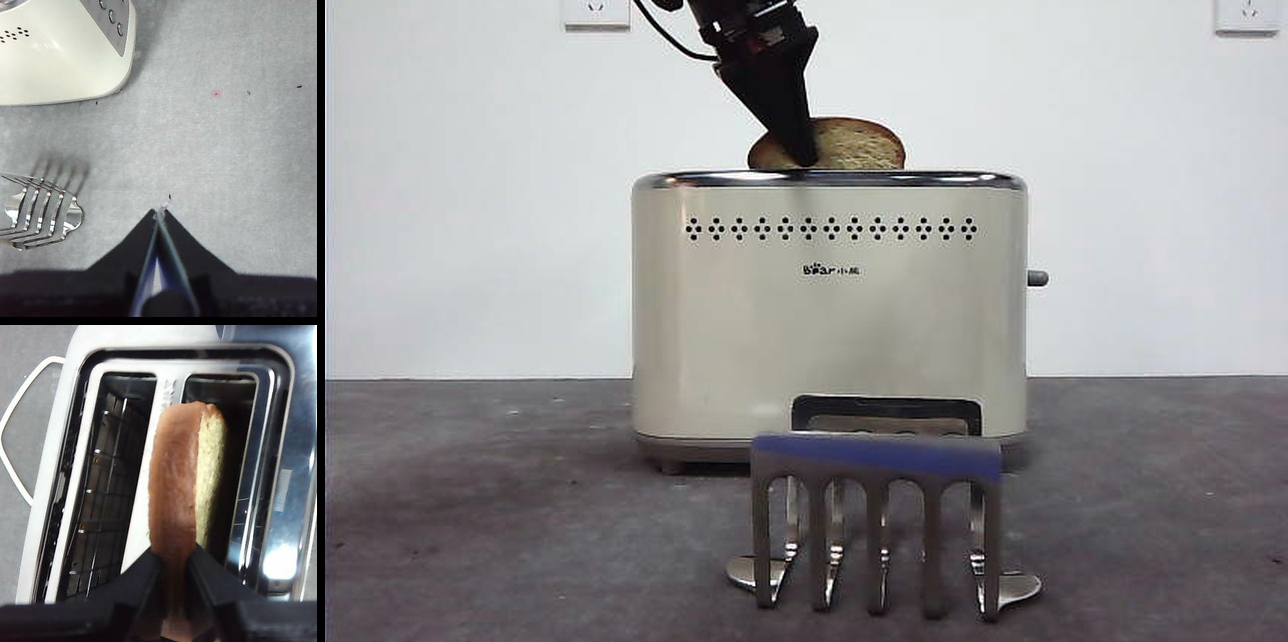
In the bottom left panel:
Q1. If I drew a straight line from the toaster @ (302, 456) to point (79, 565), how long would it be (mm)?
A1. 143 millimetres

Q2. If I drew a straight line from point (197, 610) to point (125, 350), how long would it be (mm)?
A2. 145 millimetres

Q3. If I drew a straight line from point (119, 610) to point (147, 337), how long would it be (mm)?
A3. 152 millimetres

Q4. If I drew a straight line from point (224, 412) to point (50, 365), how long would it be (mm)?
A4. 347 millimetres

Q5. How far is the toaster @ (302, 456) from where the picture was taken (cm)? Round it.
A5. 13 centimetres

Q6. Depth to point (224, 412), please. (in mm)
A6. 180 millimetres

